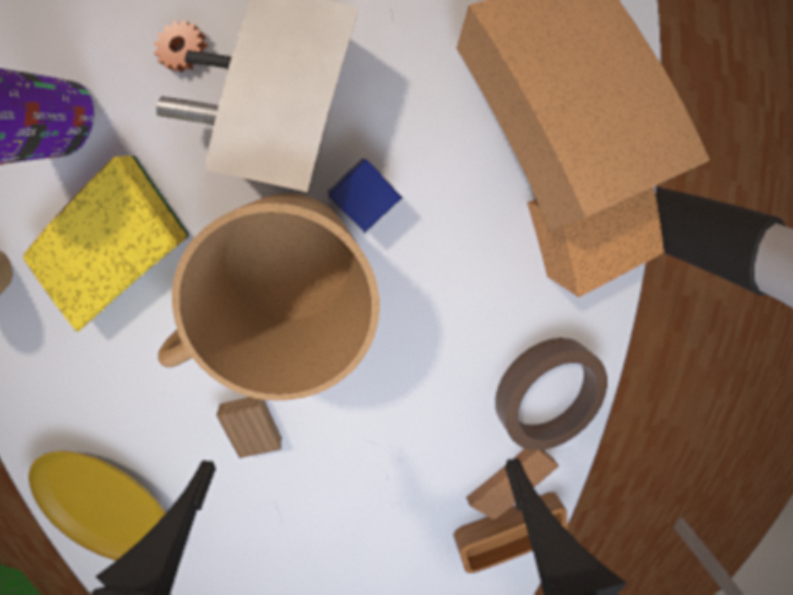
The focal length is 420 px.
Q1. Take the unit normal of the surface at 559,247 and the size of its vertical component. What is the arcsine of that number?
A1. 1°

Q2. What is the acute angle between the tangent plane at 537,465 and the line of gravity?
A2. 89°

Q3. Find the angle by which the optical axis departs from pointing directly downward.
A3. 23°

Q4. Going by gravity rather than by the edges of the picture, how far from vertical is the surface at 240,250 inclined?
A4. 90°

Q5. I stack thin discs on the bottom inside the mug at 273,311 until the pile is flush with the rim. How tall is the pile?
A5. 3 in

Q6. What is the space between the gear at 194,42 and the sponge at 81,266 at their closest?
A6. 2 in

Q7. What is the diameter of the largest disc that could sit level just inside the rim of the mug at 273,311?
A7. 4 in

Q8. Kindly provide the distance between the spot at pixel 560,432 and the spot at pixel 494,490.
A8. 3 in

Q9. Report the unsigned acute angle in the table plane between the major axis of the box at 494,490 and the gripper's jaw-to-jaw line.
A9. 45°

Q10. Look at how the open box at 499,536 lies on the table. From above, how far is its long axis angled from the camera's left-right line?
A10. 16°

